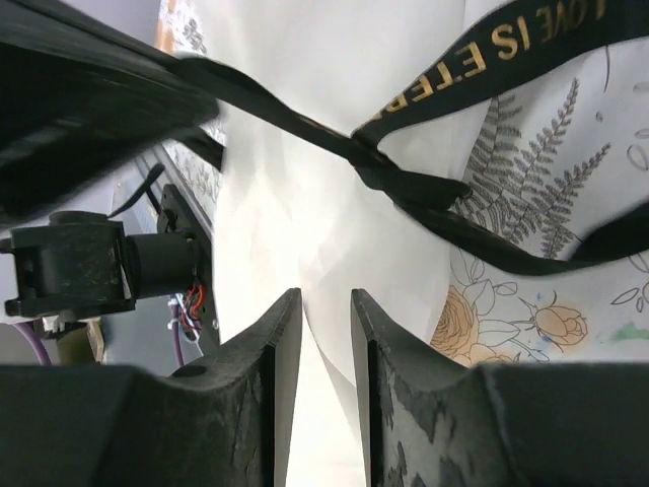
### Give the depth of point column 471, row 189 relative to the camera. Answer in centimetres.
18.4 cm

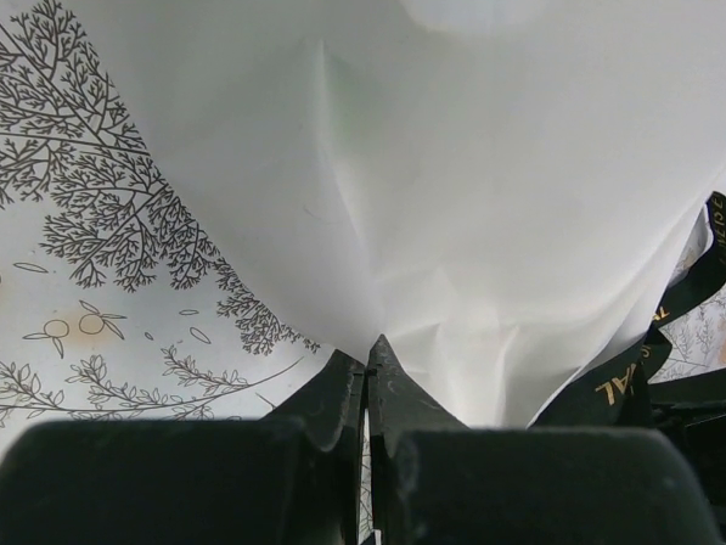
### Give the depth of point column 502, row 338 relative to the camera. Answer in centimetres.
22.9 cm

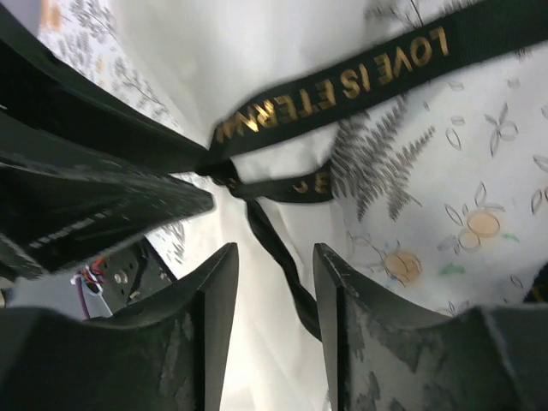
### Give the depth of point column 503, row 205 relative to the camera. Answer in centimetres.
14.6 cm

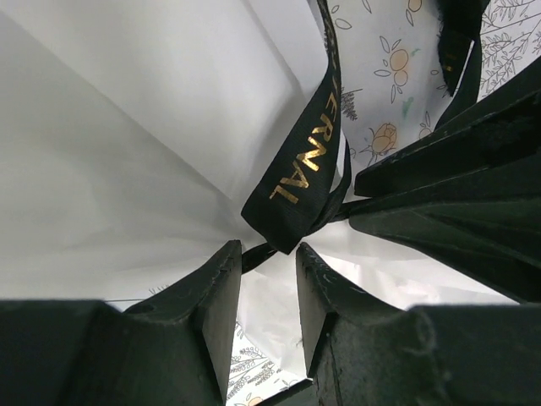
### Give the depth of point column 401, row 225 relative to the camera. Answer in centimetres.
13.0 cm

